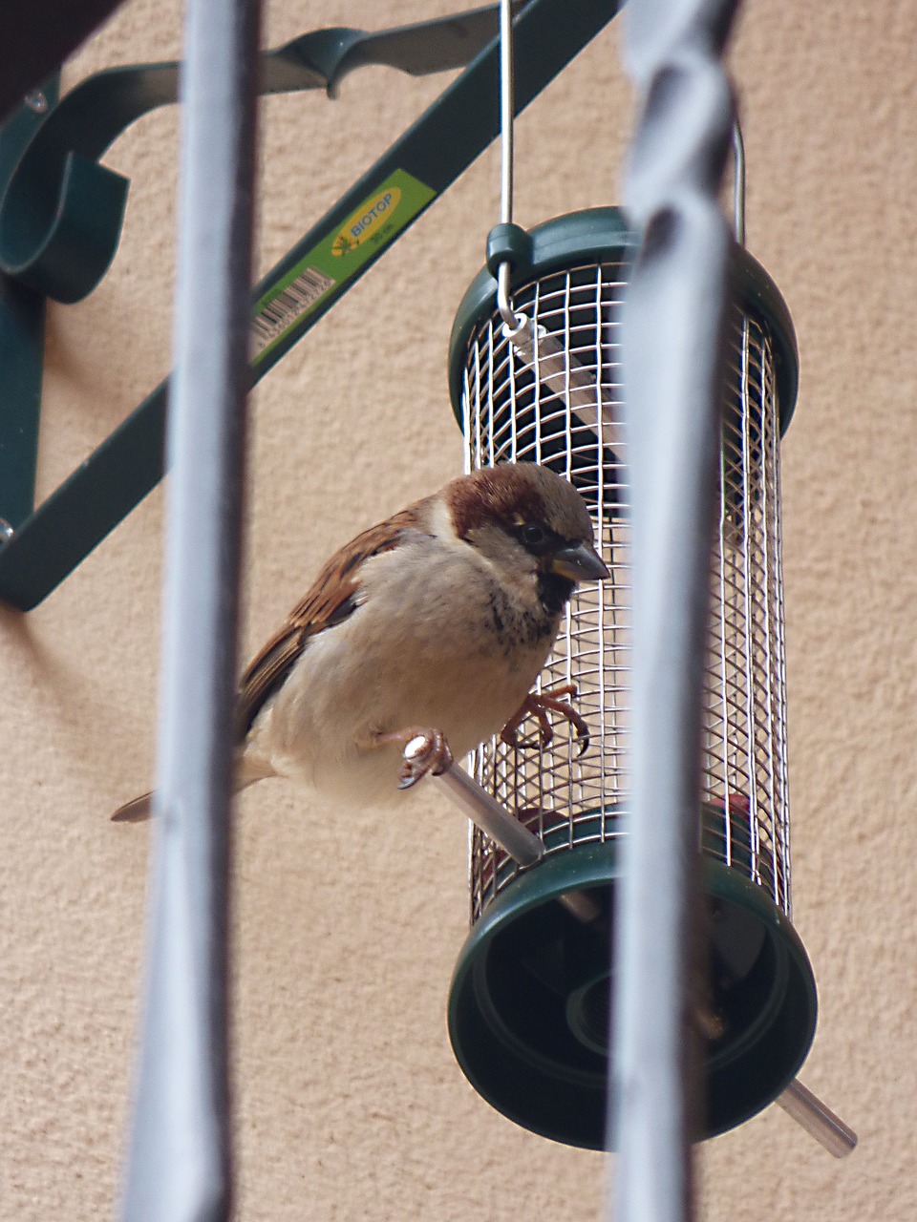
check: width of the metal perch rod @ (818, 1120) < 2 cm? (yes/no)
=> yes
how far away is the house sparrow @ (417, 640) from the camera in this shot
Measure in cm.
=> about 63.2 cm
How far should the jaws open to grab the house sparrow @ (417, 640)? Measure in cm.
=> about 6.0 cm
